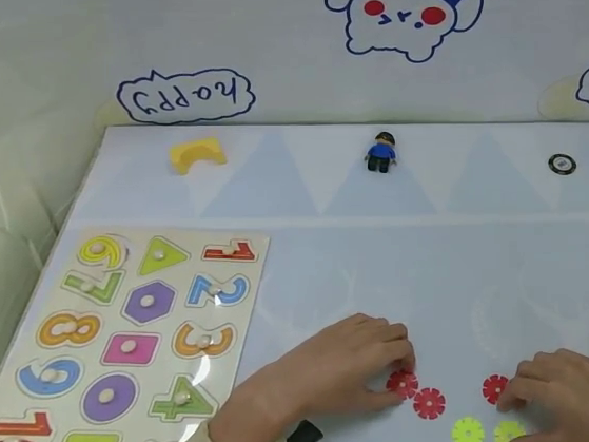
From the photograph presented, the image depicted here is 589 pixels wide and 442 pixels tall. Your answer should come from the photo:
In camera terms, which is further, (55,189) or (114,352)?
(55,189)

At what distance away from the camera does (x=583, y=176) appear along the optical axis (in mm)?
600

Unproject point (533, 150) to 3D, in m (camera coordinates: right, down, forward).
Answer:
(0.334, -0.111, 0.642)

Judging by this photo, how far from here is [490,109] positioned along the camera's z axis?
0.67 meters

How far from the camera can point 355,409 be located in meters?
0.47

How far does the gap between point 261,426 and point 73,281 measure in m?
0.33

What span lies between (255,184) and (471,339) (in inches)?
13.96

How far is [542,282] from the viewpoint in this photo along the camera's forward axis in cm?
53.8

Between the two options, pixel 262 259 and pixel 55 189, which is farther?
pixel 55 189

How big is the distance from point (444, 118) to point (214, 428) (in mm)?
518

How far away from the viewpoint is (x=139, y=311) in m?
0.61

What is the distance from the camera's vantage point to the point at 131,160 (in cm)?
73.6

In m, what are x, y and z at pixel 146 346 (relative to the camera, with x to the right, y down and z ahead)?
(-0.146, 0.144, 0.589)

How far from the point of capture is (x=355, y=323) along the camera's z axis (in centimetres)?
50.1

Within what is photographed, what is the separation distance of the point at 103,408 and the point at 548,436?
1.387ft

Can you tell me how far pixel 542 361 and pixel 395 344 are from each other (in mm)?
145

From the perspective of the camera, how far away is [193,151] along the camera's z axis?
69.7 cm

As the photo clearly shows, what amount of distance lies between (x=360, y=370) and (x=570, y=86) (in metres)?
0.51

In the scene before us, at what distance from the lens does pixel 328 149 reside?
0.70m

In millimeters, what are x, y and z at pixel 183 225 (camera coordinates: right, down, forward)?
(-129, 5, 671)

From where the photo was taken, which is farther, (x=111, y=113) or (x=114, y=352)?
(x=111, y=113)
